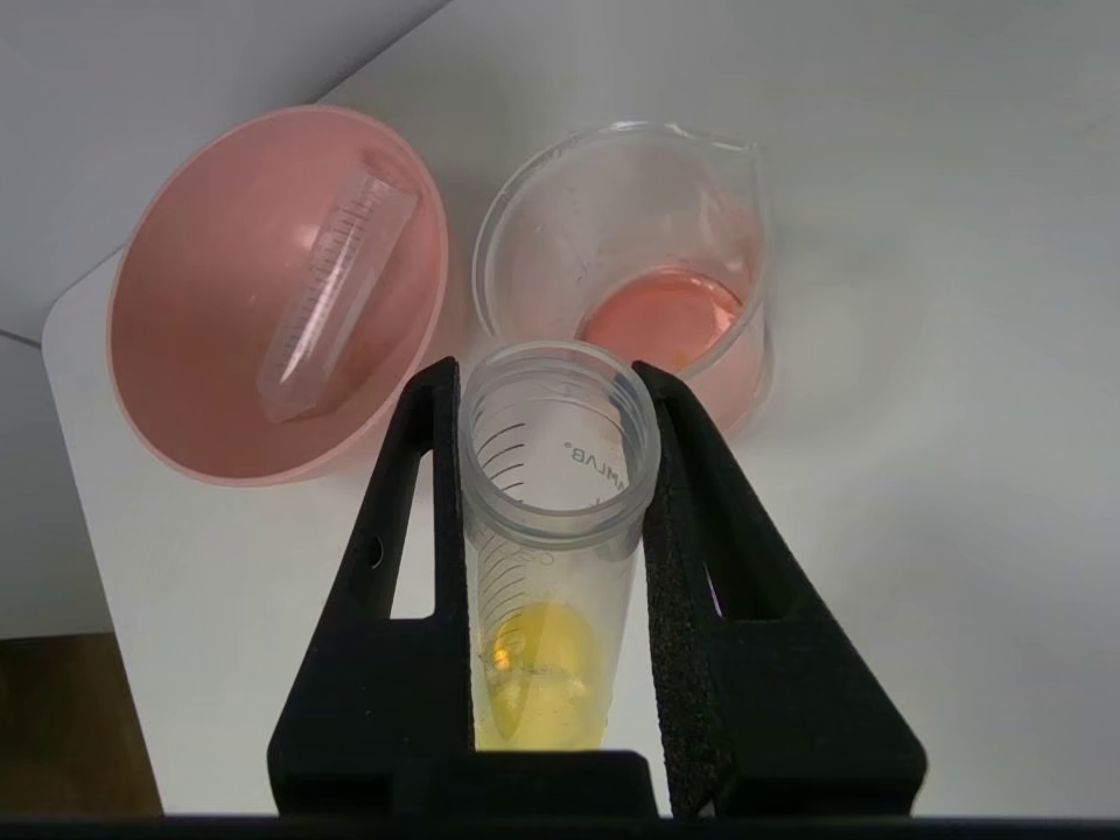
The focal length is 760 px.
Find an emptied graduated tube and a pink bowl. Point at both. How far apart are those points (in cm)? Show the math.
Emptied graduated tube: at (370, 214), depth ≈ 31.1 cm
Pink bowl: at (224, 235), depth ≈ 33.2 cm
Difference in the image plane ≈ 6.8 cm
Depth difference = 33.2 − 31.1 = 2.1 cm
Total distance = √(difference in the image plane² + depth difference²) = √(6.8² + 2.1²) = 7.1 cm
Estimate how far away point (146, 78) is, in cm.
33.6
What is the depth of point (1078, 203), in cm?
26.0
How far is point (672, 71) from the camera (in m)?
0.323
